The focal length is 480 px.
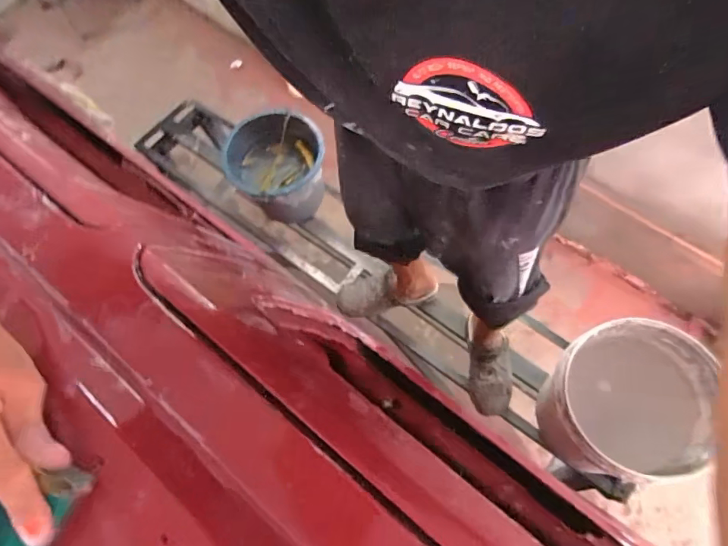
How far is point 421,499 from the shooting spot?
1.098 ft

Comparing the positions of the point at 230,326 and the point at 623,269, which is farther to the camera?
the point at 623,269

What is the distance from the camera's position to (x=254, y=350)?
14.92 inches

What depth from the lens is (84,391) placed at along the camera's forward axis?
1.152 feet

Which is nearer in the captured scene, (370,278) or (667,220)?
(370,278)

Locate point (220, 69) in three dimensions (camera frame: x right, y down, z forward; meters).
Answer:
(-0.762, -1.086, 2.540)

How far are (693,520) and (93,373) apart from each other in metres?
1.920

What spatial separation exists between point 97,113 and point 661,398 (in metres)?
2.099

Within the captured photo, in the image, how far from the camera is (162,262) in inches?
16.89

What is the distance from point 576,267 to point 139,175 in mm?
1685

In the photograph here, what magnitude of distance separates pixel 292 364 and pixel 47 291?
21.2 cm

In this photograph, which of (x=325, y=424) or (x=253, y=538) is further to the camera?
(x=325, y=424)

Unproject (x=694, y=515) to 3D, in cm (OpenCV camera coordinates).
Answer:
(109.8, 80.4, 158.2)

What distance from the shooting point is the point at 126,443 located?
0.329 meters

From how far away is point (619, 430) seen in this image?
0.919 meters

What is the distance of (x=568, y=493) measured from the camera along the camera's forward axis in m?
0.770

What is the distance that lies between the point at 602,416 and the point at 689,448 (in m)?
0.153

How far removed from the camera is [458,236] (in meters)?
0.722

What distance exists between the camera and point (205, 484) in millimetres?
318

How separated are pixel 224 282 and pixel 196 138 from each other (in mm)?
1225

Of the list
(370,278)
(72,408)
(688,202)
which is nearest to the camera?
(72,408)

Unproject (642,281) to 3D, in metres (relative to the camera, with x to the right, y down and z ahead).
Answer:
(1.130, 0.033, 1.938)

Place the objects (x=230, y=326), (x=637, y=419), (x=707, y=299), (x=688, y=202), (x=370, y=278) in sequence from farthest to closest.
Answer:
(x=707, y=299) > (x=688, y=202) > (x=370, y=278) > (x=637, y=419) > (x=230, y=326)
